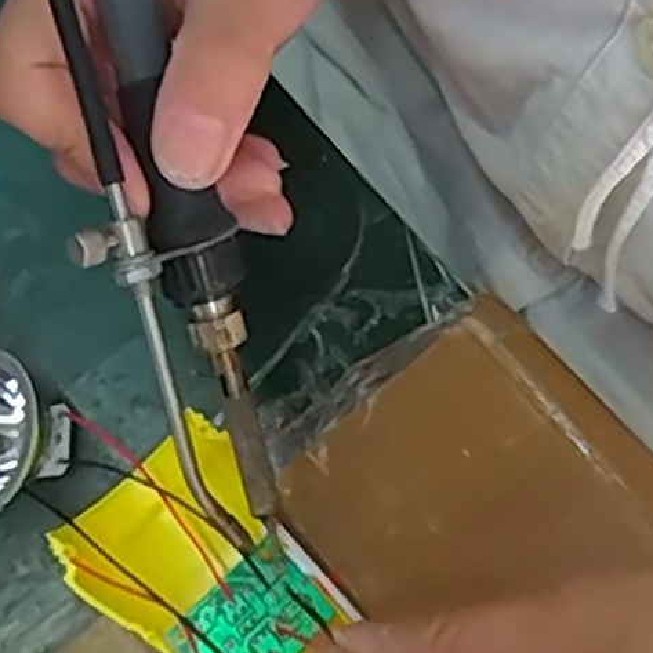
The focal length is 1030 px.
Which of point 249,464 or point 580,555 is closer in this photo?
point 249,464

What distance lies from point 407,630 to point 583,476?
0.08m

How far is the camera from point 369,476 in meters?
0.30

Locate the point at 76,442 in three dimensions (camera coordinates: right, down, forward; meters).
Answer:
(-0.070, 0.032, 0.294)

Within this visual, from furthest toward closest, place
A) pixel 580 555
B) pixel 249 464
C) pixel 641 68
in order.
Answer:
pixel 580 555 → pixel 249 464 → pixel 641 68

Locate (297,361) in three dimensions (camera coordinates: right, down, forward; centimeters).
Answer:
(-0.9, 1.0, 31.0)

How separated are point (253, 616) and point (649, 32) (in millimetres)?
167

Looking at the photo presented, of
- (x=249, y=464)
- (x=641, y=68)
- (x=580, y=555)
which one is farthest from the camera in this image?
(x=580, y=555)

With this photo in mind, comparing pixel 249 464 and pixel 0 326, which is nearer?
pixel 249 464

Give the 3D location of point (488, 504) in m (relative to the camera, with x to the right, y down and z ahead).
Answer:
(0.045, 0.048, 0.297)

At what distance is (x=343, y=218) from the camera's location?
32.0 cm

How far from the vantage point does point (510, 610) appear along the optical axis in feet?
0.76

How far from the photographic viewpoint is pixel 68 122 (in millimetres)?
225

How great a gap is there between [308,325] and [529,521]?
83 millimetres

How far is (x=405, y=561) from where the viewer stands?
29.4 centimetres

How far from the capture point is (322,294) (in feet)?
1.03

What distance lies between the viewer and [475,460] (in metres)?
0.30

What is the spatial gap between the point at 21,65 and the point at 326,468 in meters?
0.14

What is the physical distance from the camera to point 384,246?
0.32 metres

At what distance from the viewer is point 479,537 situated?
0.969 ft

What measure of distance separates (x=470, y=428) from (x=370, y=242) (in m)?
0.06

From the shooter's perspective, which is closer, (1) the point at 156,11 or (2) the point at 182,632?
(1) the point at 156,11

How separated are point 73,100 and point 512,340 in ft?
0.49
